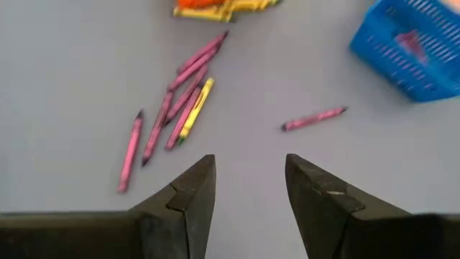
In the left-right direction, the single purple crayon is displaced from the claw by 0.092 m to the right.
Only counting the approach direction, the single purple crayon is forward of the fingertip plane by 0.179 m.
